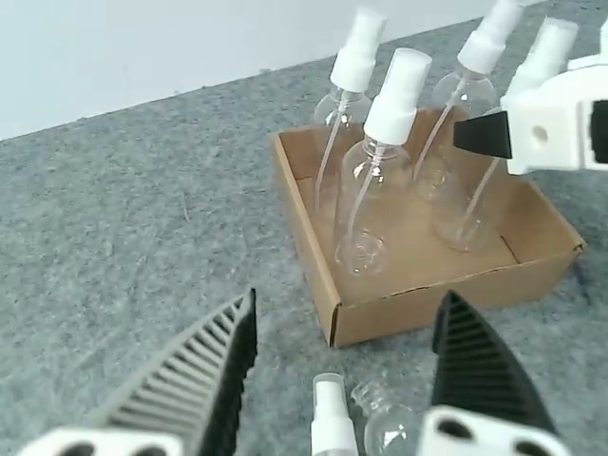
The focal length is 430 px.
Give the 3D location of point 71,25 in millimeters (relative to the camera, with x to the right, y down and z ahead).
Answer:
(-242, -215, 448)

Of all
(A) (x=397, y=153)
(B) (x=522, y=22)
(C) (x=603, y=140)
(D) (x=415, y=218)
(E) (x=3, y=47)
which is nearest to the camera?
(C) (x=603, y=140)

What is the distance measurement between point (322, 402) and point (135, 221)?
0.243 metres

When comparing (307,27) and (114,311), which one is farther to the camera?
(307,27)

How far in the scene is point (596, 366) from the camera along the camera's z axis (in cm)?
28.5

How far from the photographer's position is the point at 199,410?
0.082 m

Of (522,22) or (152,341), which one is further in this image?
(522,22)

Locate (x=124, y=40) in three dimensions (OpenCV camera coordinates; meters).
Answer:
(-0.199, -0.213, 0.482)

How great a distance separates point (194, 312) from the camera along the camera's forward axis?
32.2cm

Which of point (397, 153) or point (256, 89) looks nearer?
point (397, 153)

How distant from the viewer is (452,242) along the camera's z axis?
36.0 cm

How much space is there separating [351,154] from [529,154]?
0.325ft

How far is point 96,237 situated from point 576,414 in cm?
38.6

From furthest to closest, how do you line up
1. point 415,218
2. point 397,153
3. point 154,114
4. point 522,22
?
point 522,22 > point 154,114 > point 415,218 > point 397,153

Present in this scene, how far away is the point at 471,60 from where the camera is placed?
30.7cm

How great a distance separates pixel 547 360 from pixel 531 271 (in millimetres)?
61

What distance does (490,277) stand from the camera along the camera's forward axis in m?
0.278

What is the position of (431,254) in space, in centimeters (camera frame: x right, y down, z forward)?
(10.6, 1.9, 35.5)

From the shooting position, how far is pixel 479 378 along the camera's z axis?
9.3 cm

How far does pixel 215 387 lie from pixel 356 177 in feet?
0.662

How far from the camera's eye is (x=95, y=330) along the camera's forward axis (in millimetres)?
317

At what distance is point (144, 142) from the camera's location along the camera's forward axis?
18.80 inches

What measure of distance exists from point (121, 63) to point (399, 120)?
0.393 metres
